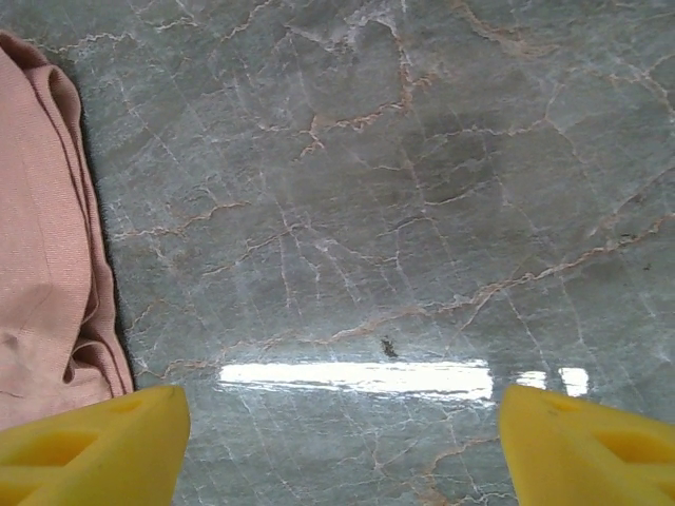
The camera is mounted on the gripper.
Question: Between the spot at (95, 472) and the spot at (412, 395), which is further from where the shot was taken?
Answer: the spot at (412, 395)

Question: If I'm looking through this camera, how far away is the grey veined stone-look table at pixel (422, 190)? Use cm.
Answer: approximately 12.7 centimetres

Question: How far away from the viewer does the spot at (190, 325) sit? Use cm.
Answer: approximately 15.9 centimetres

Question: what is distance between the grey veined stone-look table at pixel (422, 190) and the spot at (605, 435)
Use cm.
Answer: approximately 7.8 centimetres

